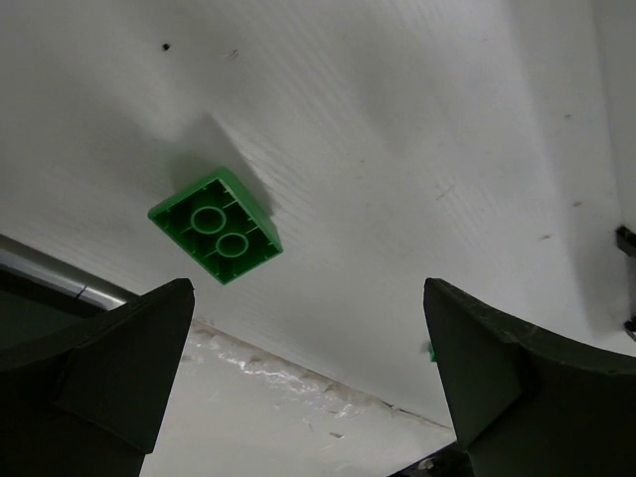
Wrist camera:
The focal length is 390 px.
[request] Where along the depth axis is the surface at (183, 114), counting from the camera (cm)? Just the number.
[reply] 14.3
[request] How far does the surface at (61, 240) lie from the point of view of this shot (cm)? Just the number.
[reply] 16.3
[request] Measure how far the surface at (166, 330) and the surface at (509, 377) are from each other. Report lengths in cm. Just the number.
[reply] 10.1
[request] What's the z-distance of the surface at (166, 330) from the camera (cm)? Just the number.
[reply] 12.6
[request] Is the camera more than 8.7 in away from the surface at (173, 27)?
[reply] No.
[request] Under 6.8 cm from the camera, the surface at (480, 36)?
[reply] No.
